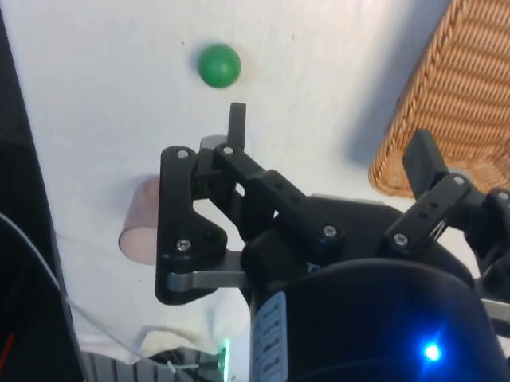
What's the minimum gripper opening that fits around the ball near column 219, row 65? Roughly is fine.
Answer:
4 centimetres.
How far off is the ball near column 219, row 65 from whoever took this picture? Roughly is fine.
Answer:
48 centimetres.
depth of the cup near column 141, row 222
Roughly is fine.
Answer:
55 centimetres.
